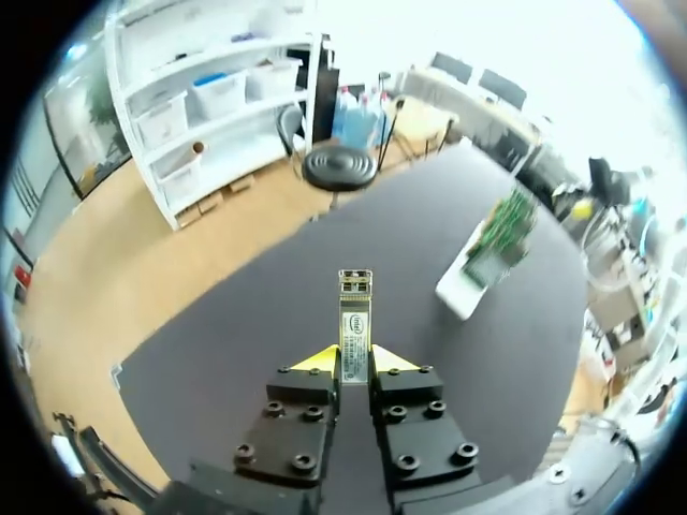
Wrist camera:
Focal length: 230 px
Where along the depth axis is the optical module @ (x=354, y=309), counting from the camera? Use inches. It's about 4.3 inches away.
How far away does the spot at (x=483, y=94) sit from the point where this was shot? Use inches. About 73.5 inches.
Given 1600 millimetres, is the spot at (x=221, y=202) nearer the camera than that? yes
